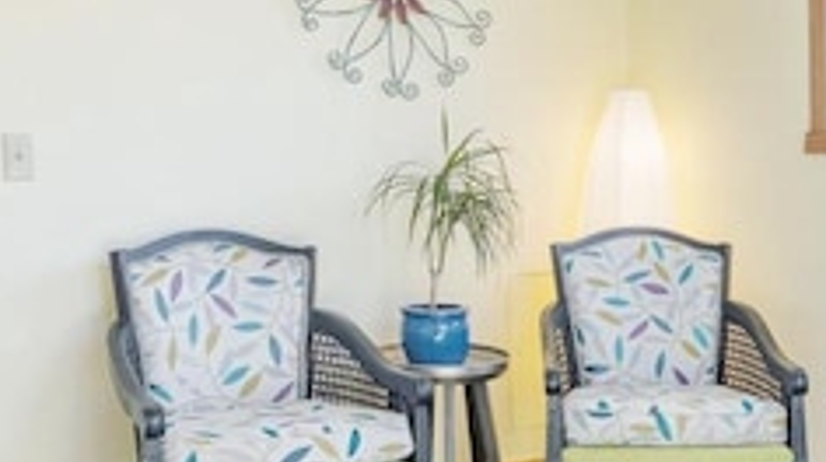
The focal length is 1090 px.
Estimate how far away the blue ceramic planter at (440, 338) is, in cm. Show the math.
Opposite edges: (400, 334), (471, 334)
True span: about 19.8 cm
Span in pixels = 471 - 400 = 71 px
Distance = focal length * true span / span in pixels = 1090 * 19.8 / 71 = 304.0 cm
